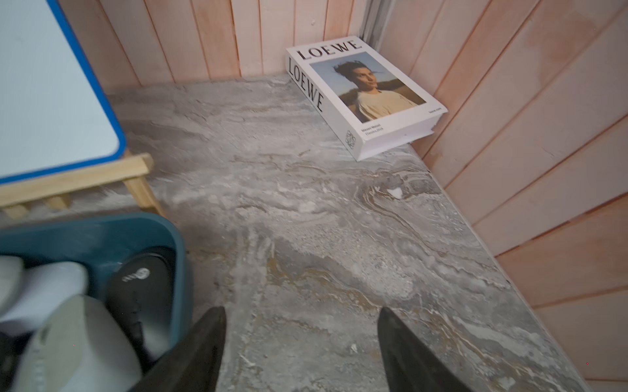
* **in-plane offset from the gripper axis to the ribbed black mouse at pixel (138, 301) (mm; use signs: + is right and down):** (-154, 89)
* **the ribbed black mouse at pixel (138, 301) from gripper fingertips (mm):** 194
